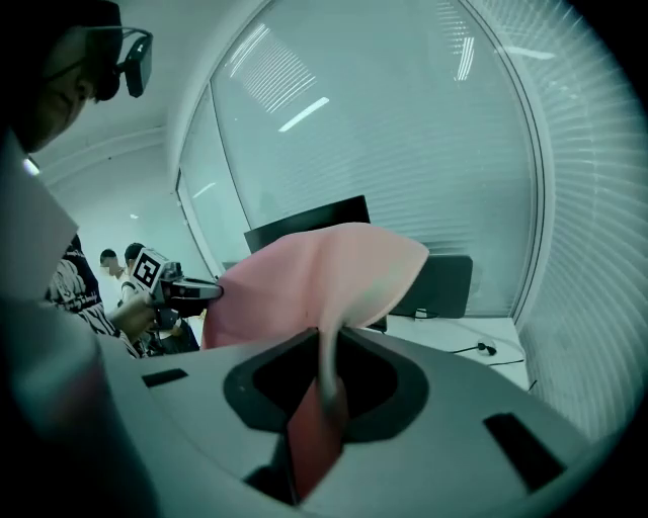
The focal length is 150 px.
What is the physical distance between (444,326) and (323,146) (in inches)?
29.26

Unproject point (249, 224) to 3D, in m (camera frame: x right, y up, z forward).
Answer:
(-0.484, 0.201, 0.892)

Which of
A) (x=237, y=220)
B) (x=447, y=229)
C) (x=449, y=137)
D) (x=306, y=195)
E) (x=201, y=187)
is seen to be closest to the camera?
(x=449, y=137)

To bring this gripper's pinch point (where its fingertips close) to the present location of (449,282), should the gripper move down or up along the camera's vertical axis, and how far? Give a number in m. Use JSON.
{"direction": "down", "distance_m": 0.029}

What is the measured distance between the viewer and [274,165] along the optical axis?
1.956 ft

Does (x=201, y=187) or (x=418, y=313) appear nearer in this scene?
(x=418, y=313)

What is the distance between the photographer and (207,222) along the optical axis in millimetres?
1363

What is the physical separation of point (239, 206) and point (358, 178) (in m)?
0.787

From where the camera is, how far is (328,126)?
0.412m

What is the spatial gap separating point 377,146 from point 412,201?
0.193 meters

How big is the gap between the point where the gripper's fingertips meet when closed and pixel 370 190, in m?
0.452

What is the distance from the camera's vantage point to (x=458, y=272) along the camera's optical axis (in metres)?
0.358

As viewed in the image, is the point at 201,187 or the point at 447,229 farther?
the point at 201,187

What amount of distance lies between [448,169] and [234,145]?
99.9cm

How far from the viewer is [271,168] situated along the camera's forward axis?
0.613 meters

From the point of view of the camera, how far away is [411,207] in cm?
40.4

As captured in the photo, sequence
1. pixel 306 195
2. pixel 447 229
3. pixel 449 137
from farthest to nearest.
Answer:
1. pixel 306 195
2. pixel 447 229
3. pixel 449 137

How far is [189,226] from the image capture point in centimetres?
201.0

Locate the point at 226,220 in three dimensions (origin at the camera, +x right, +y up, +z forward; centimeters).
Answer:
(-78.7, 28.2, 105.7)

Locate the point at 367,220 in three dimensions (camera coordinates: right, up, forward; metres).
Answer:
(0.084, 0.074, 0.304)

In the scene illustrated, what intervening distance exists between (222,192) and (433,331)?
1.420 metres

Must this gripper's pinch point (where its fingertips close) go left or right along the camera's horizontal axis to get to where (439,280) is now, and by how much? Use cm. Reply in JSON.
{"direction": "right", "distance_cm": 35.3}

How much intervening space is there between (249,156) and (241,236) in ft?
1.855

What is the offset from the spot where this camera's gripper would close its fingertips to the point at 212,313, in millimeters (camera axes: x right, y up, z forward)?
(-252, -77, 179)

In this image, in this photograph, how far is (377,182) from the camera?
42.5 cm

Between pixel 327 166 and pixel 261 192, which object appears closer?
pixel 327 166

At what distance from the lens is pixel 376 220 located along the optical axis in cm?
48.2
